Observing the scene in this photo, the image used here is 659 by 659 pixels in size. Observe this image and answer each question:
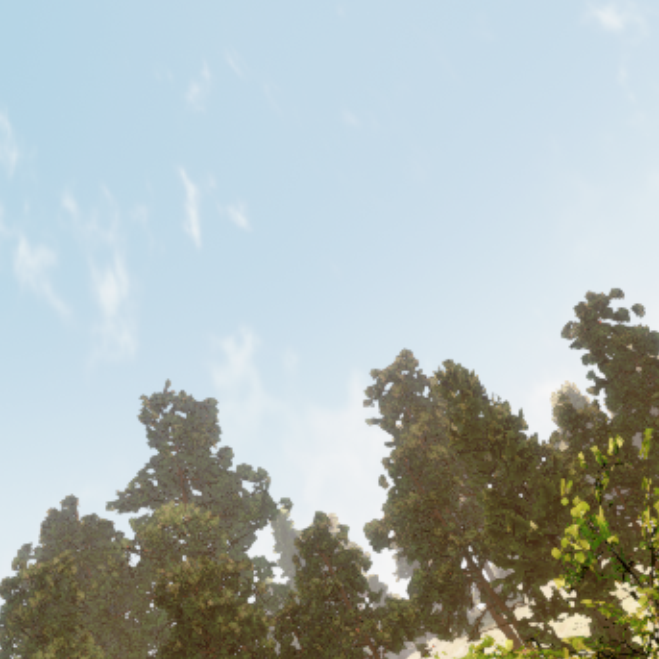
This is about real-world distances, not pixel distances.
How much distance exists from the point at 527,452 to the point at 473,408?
21.0 ft

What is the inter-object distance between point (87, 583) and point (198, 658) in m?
35.9

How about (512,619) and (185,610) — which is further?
(185,610)

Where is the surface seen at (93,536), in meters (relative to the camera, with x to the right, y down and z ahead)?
(-25.79, 23.48, 72.38)

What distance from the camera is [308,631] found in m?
47.4

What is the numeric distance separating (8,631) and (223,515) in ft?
87.3

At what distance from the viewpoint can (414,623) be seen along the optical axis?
4514 cm

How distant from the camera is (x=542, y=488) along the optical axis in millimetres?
41237

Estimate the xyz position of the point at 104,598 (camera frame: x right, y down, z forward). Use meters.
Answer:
(-22.89, 28.33, 67.11)

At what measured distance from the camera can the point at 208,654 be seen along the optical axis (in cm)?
4651

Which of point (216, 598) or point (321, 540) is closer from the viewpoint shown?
point (216, 598)

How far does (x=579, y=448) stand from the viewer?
44504 millimetres

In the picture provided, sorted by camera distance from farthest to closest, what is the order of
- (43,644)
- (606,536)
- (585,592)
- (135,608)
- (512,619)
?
1. (135,608)
2. (43,644)
3. (512,619)
4. (585,592)
5. (606,536)

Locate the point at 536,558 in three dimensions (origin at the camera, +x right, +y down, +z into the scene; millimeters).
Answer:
(16606, 18188, 46236)

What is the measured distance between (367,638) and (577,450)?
2226 centimetres

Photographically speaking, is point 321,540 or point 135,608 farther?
point 135,608

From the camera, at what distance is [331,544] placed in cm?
5461

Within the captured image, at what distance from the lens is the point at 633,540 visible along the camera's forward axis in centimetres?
3833

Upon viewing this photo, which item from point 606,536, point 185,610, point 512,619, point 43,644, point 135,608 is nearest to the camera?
point 606,536

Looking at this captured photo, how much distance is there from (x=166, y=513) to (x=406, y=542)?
23.0 m

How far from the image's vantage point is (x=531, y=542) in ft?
136

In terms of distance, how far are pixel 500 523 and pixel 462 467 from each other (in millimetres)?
15447

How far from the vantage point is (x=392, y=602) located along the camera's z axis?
45.2 m
